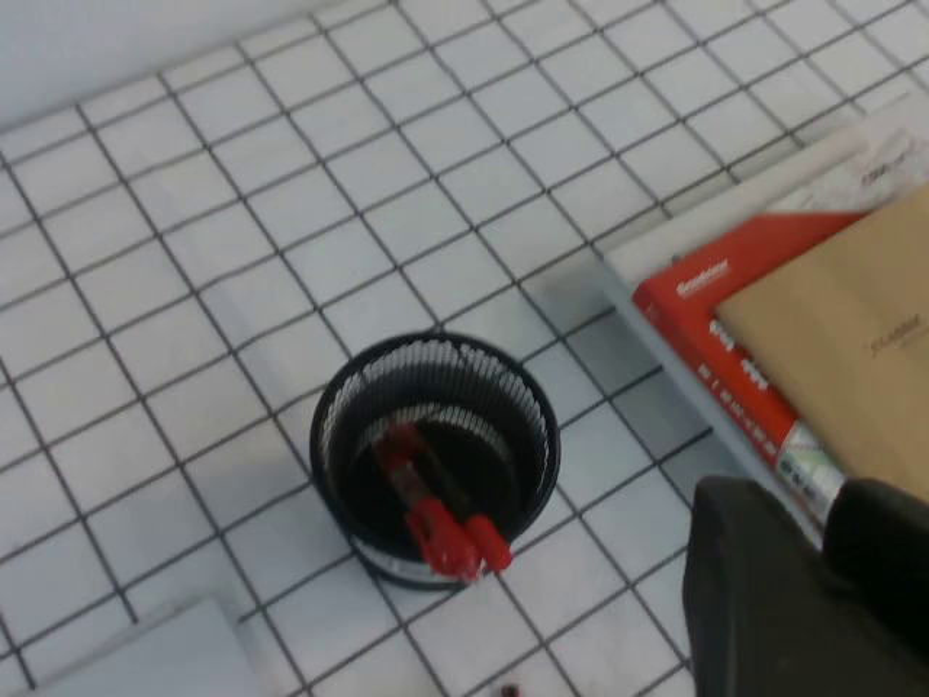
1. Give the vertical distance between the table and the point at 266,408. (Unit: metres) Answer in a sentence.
It's 0.000 m up.
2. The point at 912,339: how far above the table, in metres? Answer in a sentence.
It's 0.058 m up.
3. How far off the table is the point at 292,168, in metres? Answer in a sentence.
Its height is 0.000 m.
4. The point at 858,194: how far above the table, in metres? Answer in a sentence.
Its height is 0.047 m.
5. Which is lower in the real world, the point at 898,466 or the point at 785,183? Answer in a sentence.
The point at 785,183 is lower.
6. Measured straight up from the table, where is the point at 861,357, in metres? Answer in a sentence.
Its height is 0.057 m.
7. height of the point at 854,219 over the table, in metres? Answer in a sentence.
Its height is 0.049 m.
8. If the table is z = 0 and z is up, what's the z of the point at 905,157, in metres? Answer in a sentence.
Its height is 0.045 m.
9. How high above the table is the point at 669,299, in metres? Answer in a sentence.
Its height is 0.050 m.
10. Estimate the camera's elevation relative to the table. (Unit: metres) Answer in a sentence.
The camera is at 0.399 m.
